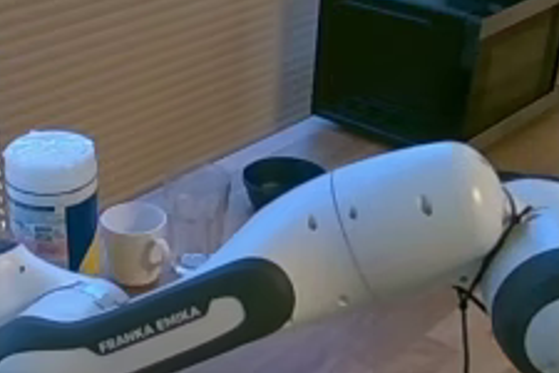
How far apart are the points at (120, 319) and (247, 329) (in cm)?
9.5
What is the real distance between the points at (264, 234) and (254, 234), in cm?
0.8
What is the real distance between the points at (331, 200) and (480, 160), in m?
0.111
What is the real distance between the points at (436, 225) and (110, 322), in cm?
25.0
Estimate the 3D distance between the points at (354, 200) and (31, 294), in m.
0.293
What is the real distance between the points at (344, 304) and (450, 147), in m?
0.141
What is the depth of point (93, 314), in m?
0.824
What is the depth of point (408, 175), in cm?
73.1
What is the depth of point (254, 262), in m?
0.737
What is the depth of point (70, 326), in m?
0.769
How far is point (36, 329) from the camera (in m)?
0.770
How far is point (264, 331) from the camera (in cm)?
74.3
